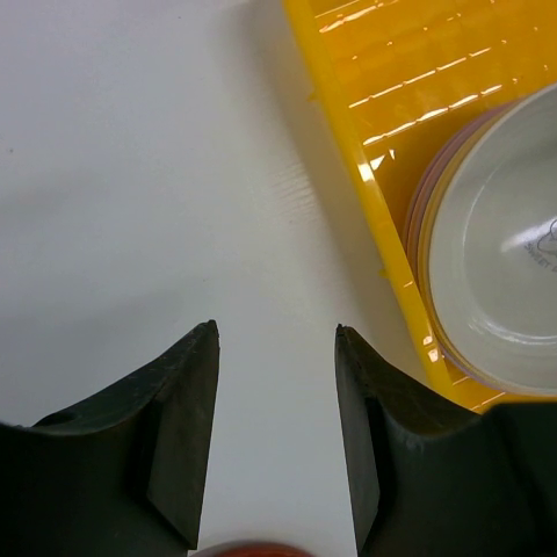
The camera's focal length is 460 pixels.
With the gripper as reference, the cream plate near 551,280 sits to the right.
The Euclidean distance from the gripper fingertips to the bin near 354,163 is 138 mm.
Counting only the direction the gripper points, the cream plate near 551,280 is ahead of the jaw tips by 102 mm.
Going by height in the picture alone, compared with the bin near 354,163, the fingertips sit lower.
